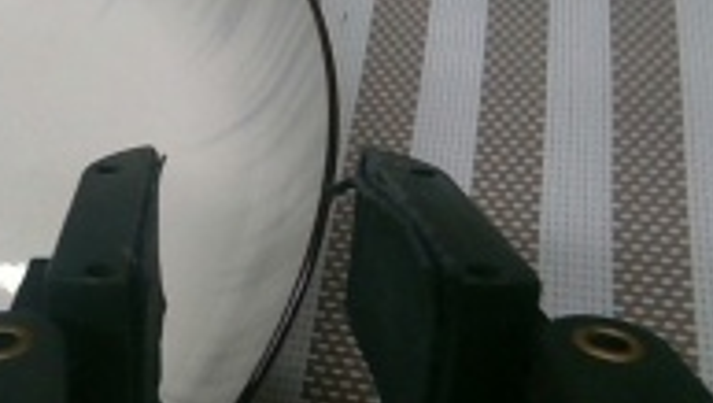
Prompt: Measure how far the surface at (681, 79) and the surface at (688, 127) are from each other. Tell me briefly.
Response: Approximately 0.4 in.

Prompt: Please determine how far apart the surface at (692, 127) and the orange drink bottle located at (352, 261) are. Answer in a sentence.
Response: I can't see the orange drink bottle here.

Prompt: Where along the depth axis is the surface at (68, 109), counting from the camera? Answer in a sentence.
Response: The surface at (68, 109) sits about 6.1 in away.

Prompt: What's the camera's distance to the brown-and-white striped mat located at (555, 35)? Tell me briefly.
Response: 6.4 in or so.

